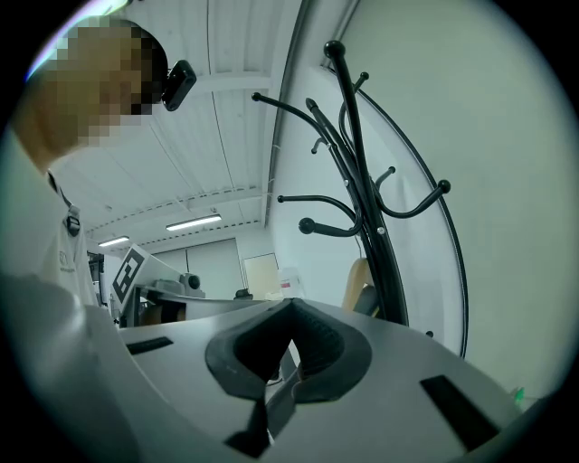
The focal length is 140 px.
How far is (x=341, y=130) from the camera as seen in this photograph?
0.242 m

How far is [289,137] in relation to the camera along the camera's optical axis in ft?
3.814

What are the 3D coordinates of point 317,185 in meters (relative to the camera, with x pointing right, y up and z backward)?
(0.183, 0.310, -0.909)

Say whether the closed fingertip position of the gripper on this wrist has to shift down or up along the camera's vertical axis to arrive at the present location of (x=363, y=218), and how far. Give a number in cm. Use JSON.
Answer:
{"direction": "up", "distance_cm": 7.3}

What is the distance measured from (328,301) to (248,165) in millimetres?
2075

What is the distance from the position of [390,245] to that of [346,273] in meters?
0.671

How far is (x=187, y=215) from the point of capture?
8.883ft

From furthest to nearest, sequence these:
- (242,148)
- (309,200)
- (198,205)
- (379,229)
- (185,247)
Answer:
(185,247), (198,205), (242,148), (309,200), (379,229)

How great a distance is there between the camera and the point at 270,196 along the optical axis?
275.0 centimetres

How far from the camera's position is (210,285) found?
146.42 inches

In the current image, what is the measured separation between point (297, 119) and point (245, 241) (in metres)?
3.768

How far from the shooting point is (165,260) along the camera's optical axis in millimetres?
3669

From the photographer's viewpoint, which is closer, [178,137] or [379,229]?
[379,229]

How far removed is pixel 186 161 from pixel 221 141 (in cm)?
57.2

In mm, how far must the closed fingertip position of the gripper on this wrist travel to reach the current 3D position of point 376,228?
173

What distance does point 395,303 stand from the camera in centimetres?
17.5

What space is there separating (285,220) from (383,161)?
1665 millimetres

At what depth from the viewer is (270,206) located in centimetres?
309.4

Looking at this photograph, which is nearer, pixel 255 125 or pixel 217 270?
pixel 255 125

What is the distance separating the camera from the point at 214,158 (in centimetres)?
159.7

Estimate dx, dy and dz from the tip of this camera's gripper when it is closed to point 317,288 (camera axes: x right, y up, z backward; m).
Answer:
(0.276, -0.540, -1.206)

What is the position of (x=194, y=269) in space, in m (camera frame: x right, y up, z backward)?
(-3.114, -1.242, -3.796)

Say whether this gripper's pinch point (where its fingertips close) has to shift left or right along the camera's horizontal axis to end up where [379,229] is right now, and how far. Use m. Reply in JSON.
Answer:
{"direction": "right", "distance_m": 0.144}

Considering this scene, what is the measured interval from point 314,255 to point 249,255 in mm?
3213

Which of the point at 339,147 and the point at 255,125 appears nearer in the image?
the point at 339,147

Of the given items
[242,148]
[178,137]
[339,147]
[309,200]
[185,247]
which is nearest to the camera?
[339,147]

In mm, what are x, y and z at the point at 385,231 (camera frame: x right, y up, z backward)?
(149, -2, -189)
